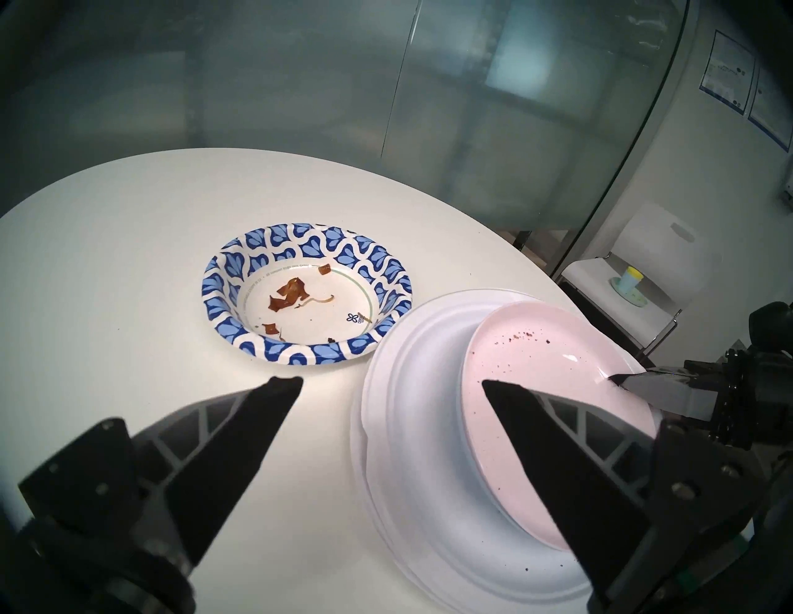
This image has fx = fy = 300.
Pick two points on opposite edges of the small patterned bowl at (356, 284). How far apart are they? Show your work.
Physical size ≈ 17.4 cm
Opposite edges: (201, 294), (411, 294)
Size in pixels = 411 − 201 = 210 px
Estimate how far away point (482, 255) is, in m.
0.459
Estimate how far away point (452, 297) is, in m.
0.275
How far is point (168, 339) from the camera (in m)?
0.228
